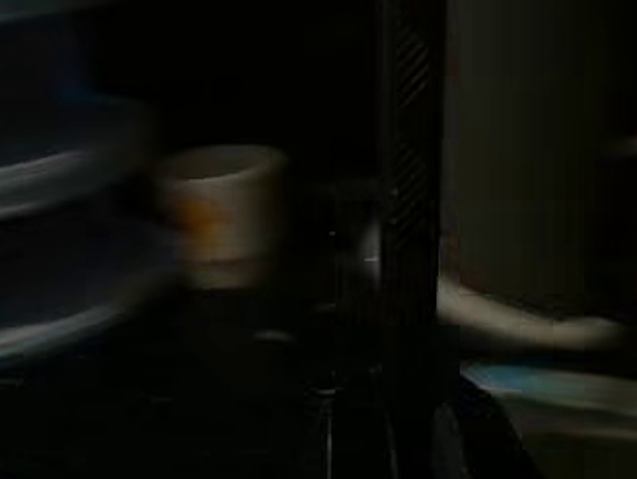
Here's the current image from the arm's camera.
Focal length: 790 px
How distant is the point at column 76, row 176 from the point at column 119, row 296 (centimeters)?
8.7 cm.
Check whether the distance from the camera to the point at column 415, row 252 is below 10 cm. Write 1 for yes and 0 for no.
1
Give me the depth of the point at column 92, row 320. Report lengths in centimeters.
49.4 cm.
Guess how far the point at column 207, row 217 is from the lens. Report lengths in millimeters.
525 mm.
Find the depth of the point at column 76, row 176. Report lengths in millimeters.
468 mm.
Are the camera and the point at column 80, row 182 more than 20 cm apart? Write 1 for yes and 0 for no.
1
